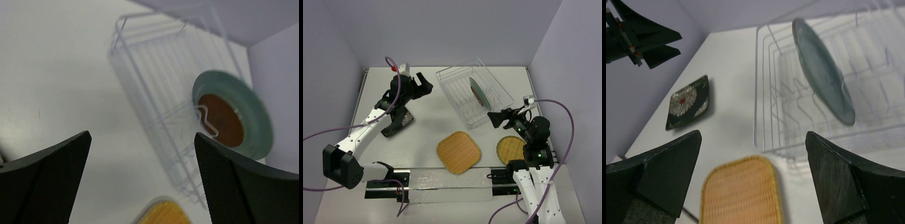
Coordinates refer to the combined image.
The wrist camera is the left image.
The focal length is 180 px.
- How big is the sideways gap from the hand to the tan square plate at column 163, row 212, and which way? Reply in plain English.
- 0.037 m to the right or so.
- What's the fingertip-to-target distance if the target is the rack at column 140, row 88? Reply in plain English.
- 0.299 m from the fingertips.
- Estimate how much forward motion is left before the fingertips draw level with the grey-blue plate at column 233, row 117. Reply in plain English.
- Roughly 0.142 m ahead of the tips.
